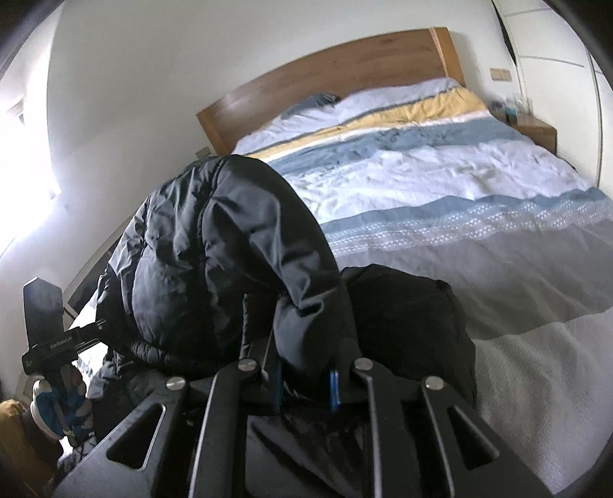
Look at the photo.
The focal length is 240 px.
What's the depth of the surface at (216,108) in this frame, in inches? about 56.5 in
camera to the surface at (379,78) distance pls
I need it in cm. about 103.6 cm
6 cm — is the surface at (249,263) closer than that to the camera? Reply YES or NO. NO
